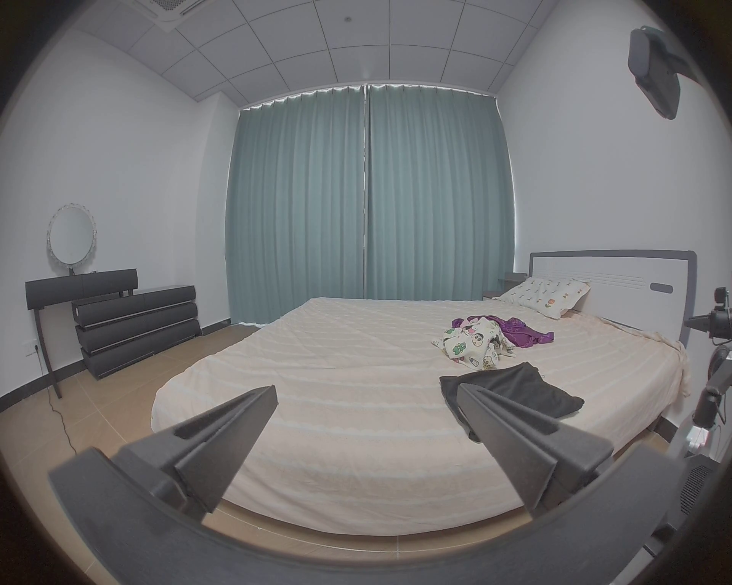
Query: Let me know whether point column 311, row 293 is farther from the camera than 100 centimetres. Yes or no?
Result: yes
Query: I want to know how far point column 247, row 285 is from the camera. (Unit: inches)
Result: 82.7 inches
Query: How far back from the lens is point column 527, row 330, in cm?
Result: 65.8 centimetres
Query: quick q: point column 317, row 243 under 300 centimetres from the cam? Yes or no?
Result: yes
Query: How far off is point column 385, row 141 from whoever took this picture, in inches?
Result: 70.1 inches
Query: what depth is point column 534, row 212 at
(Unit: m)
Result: 1.428 metres
